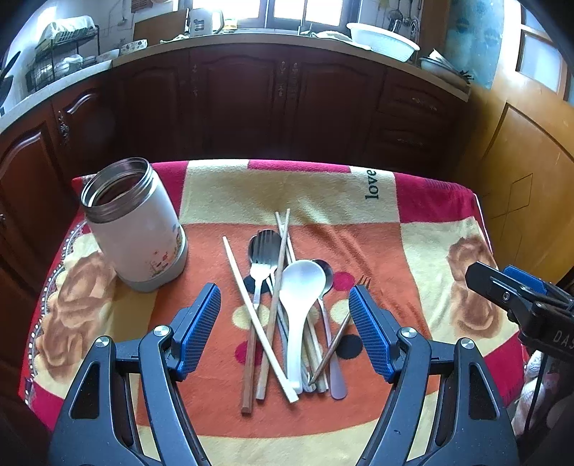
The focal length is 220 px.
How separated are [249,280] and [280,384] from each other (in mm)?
123

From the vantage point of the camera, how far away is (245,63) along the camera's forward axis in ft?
2.202

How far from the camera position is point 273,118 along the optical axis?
0.876m

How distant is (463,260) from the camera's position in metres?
0.302

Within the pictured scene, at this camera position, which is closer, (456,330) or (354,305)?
(354,305)

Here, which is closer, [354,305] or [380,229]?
[354,305]

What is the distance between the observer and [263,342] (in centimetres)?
19.6

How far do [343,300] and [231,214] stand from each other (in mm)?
189

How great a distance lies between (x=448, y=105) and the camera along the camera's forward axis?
733 mm

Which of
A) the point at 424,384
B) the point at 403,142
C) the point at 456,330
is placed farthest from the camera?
the point at 403,142

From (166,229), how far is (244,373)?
0.164m

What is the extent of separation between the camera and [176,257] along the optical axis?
0.233m

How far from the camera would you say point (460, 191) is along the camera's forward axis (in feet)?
1.169

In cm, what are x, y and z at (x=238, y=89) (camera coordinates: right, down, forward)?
(-19.1, -60.2, 76.2)

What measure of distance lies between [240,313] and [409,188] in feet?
1.113

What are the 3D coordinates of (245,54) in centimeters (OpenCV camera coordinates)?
(-14.9, -70.5, 64.0)

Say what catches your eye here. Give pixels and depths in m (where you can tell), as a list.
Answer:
- steel fork (258,276): 0.254 m
- brown handle (332,346): 0.202 m
- steel spoon (324,283)
- white ceramic spoon (300,286): 0.238 m
- open white steel-rimmed jar (134,222): 0.167 m
- wooden door (530,151)

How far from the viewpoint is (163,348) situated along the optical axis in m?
0.066
